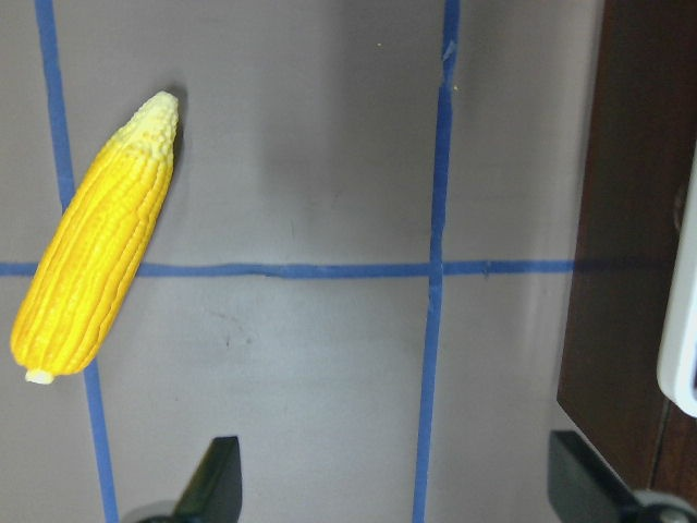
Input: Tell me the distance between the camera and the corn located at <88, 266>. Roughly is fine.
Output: Its depth is about 278mm.
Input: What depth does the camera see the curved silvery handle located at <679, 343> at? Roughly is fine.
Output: 232mm from the camera.
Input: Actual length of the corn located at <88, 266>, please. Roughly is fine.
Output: It's 183mm long.
